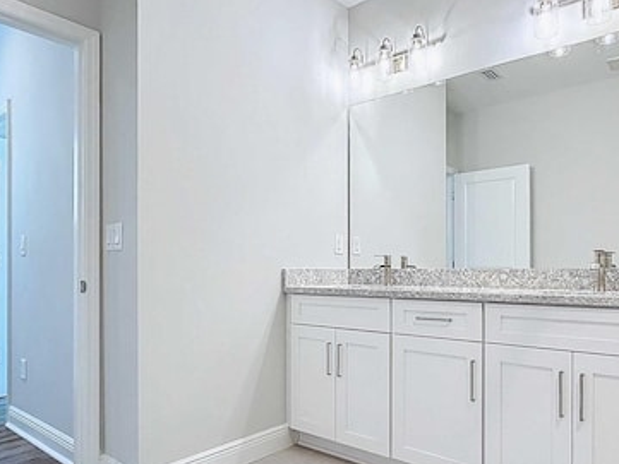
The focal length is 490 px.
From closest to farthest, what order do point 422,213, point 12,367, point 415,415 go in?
point 415,415
point 422,213
point 12,367

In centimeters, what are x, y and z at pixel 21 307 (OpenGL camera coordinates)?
(-168, -48, -323)

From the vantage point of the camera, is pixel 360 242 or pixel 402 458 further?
pixel 360 242

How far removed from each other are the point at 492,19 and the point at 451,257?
117 centimetres

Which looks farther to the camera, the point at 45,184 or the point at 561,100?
the point at 45,184

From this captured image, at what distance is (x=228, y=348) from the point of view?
93.8 inches

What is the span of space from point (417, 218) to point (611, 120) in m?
1.05

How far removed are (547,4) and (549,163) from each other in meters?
0.70

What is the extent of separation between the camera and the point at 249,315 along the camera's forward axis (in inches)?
97.8

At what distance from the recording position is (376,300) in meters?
2.23

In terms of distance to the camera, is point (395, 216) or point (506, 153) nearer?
point (506, 153)

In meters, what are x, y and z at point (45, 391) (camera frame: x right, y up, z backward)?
(-1.43, -0.90, -2.90)

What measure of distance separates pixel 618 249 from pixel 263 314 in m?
1.68

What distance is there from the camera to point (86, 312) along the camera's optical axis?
2.28 m

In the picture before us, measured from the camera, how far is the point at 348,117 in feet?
10.0

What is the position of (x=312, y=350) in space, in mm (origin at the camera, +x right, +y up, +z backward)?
(29, -612, -2503)

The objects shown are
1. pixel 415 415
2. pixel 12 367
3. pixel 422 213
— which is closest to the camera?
pixel 415 415

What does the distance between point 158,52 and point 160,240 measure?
773 mm

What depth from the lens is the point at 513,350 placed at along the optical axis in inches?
67.4

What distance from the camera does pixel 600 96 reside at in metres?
2.01

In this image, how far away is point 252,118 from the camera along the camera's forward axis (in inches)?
101

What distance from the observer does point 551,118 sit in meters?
2.16

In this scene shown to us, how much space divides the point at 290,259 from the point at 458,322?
1074 millimetres
